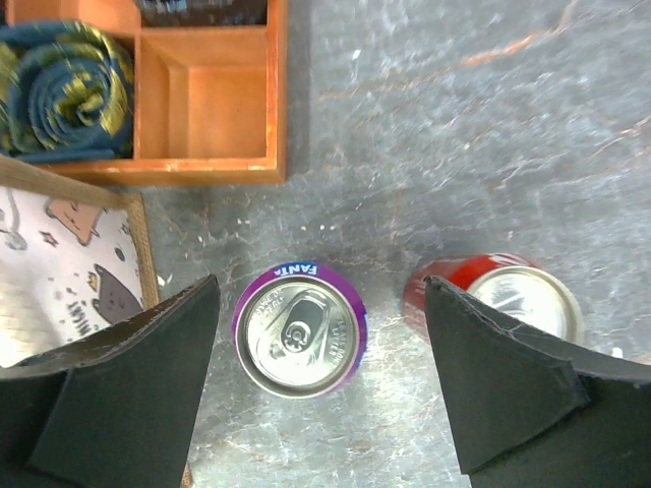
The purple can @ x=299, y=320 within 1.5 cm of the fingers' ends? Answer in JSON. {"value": false}
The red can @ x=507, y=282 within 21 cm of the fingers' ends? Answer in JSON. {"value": true}
